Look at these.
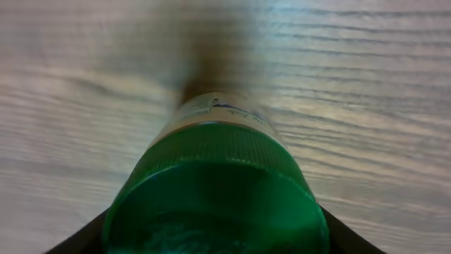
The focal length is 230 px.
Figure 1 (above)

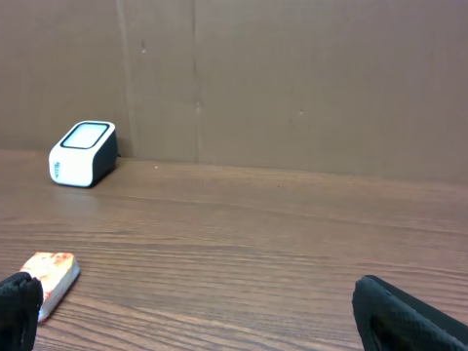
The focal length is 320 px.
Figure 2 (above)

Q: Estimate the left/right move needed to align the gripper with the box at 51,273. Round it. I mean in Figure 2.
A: Left: 6 in.
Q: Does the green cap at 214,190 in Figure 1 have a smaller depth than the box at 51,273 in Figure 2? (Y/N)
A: Y.
